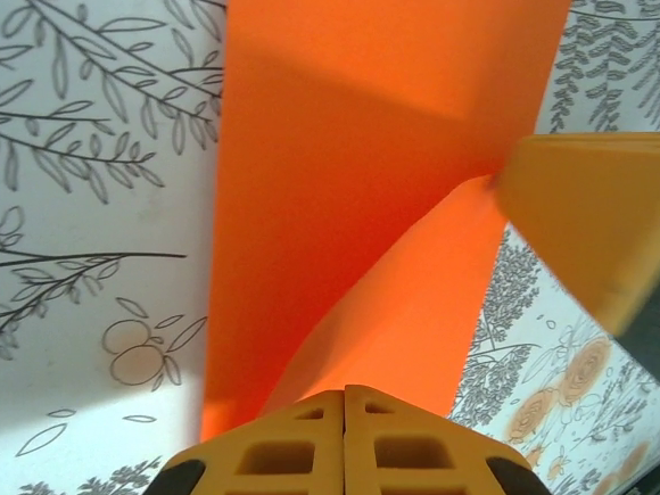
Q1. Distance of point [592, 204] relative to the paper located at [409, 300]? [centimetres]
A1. 5.8

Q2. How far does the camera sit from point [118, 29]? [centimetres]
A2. 7.1

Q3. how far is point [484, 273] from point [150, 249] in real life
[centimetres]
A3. 10.1

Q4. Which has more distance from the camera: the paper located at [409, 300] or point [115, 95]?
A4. paper located at [409, 300]

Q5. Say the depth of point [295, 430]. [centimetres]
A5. 7.3

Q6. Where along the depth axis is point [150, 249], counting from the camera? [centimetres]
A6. 8.6

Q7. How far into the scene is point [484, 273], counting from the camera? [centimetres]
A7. 14.2

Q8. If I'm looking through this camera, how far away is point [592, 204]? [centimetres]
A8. 8.3

